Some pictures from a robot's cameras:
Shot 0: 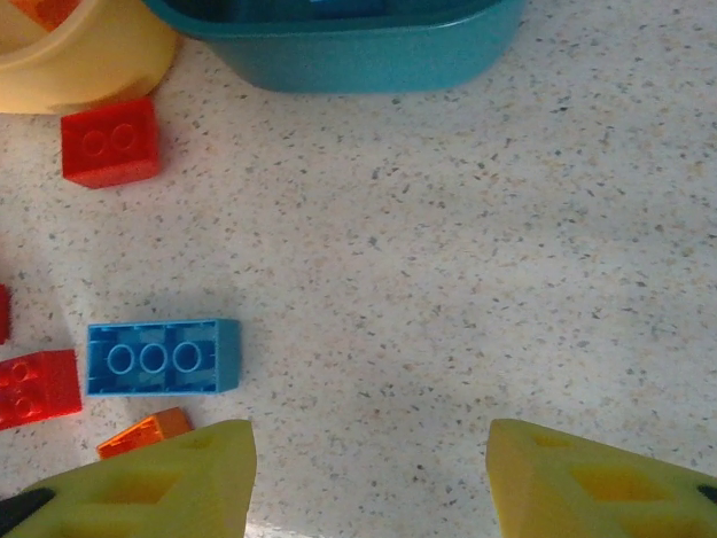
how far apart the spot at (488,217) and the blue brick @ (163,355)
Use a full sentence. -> The distance separating the spot at (488,217) and the blue brick @ (163,355) is roughly 155 mm.
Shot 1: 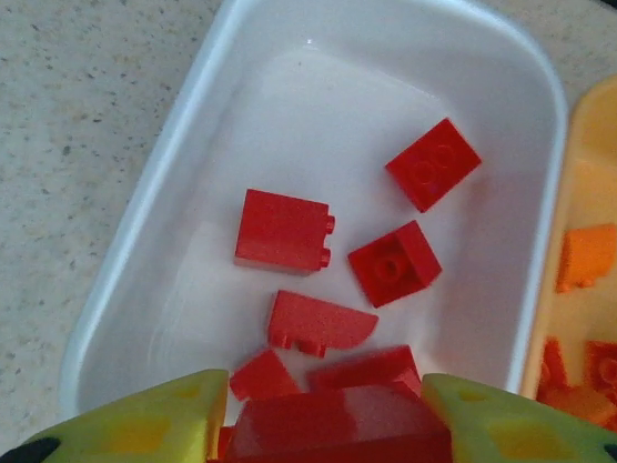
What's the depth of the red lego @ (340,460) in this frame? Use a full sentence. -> Seen from the camera, the red lego @ (340,460) lies at a depth of 70 mm.
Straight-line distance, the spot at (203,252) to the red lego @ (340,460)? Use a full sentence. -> distance from the spot at (203,252) to the red lego @ (340,460) is roughly 158 mm
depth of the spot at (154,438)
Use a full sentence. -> The camera is separated from the spot at (154,438) by 70 mm.
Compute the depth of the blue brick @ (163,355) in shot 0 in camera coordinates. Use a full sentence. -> The blue brick @ (163,355) in shot 0 lies at roughly 196 mm from the camera.
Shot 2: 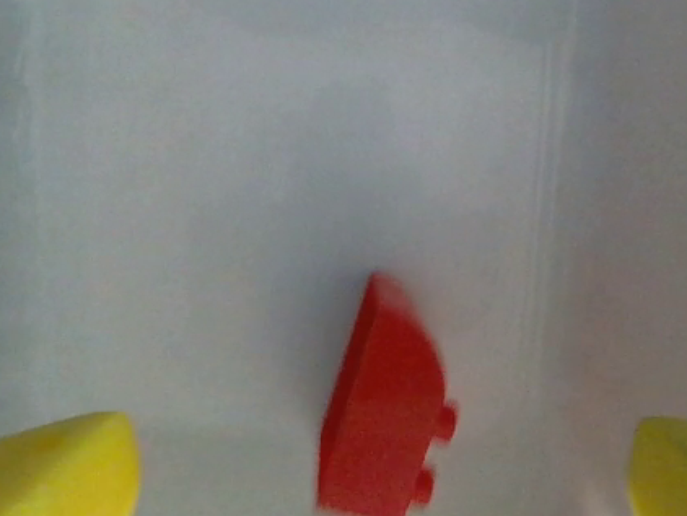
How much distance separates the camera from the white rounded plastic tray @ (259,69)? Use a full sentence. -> Relative to the camera, the white rounded plastic tray @ (259,69) sits at a depth of 148 mm.
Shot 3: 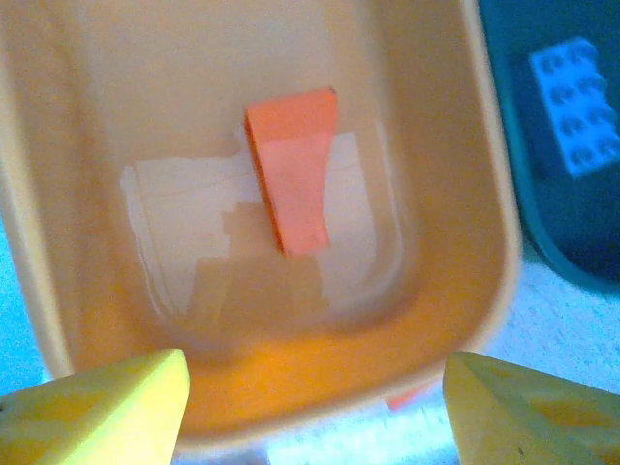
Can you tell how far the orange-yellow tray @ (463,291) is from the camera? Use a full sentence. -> The orange-yellow tray @ (463,291) is at a depth of 153 mm.
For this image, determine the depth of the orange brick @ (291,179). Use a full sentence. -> Relative to the camera, the orange brick @ (291,179) sits at a depth of 153 mm.
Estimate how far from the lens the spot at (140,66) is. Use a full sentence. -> The spot at (140,66) sits 177 mm from the camera.
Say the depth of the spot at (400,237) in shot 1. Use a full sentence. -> The distance from the camera to the spot at (400,237) in shot 1 comes out to 213 mm.
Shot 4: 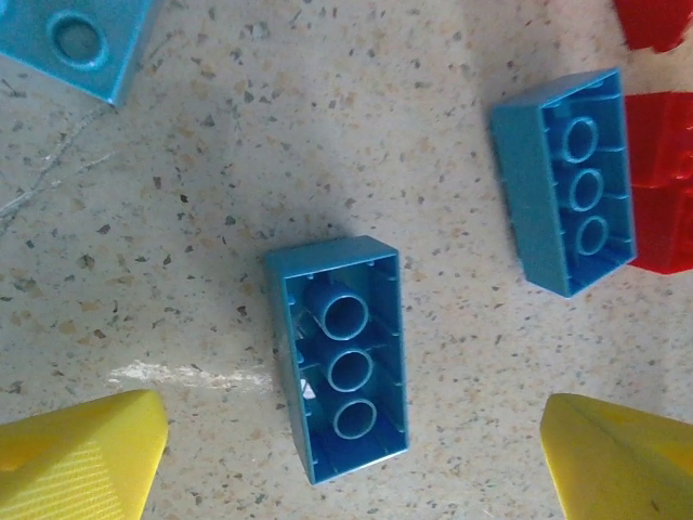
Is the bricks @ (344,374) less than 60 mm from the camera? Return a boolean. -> False
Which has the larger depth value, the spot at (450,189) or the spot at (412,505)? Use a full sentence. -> Seen from the camera, of the spot at (450,189) and the spot at (412,505) the further one is the spot at (412,505).
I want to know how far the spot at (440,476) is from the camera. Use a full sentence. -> Relative to the camera, the spot at (440,476) sits at a depth of 170 mm.
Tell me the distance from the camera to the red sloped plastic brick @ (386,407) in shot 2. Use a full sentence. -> The z-distance from the camera to the red sloped plastic brick @ (386,407) in shot 2 is 134 mm.
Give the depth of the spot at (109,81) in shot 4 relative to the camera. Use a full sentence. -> The range from the camera to the spot at (109,81) in shot 4 is 79 mm.
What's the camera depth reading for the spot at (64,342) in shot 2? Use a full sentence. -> The distance between the lens and the spot at (64,342) in shot 2 is 161 mm.
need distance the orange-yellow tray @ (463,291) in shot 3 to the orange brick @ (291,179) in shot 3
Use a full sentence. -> The distance of the orange-yellow tray @ (463,291) in shot 3 from the orange brick @ (291,179) in shot 3 is about 83 mm.
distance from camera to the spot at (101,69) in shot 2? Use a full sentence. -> The spot at (101,69) in shot 2 has a depth from the camera of 149 mm.
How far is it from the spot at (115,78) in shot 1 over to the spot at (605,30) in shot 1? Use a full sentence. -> The spot at (605,30) in shot 1 lies at a distance from the spot at (115,78) in shot 1 of about 330 mm.
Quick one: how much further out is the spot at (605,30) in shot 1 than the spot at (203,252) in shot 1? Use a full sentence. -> Depth-wise, the spot at (605,30) in shot 1 exceeds the spot at (203,252) in shot 1 by 87 mm.
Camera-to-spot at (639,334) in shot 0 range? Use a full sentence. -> From where the picture was taken, the spot at (639,334) in shot 0 is about 180 mm away.
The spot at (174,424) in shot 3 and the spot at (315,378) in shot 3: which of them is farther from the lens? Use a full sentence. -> Of the spot at (174,424) in shot 3 and the spot at (315,378) in shot 3, the more distant from the viewpoint is the spot at (315,378) in shot 3.
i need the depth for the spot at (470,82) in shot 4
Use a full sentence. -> The range from the camera to the spot at (470,82) in shot 4 is 129 mm.
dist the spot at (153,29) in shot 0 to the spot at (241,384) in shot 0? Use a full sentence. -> The distance from the spot at (153,29) in shot 0 to the spot at (241,384) in shot 0 is 168 mm.
